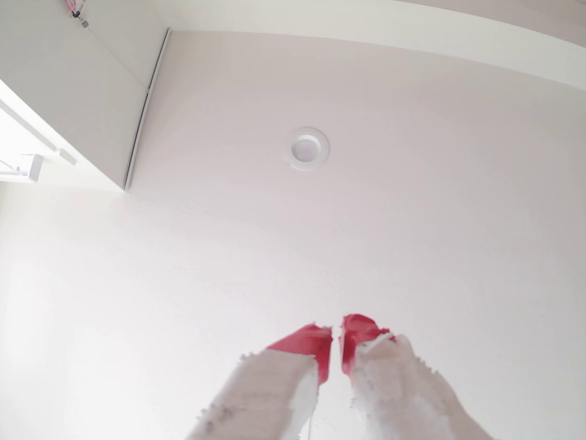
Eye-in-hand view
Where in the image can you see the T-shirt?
I don't see any T-shirt in this image.
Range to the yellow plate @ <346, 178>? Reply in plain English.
I can't see the yellow plate here.
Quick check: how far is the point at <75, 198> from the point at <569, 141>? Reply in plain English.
That's roughly 1.57 meters.
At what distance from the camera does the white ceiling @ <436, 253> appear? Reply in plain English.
About 1.32 meters.
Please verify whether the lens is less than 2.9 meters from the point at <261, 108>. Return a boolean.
true
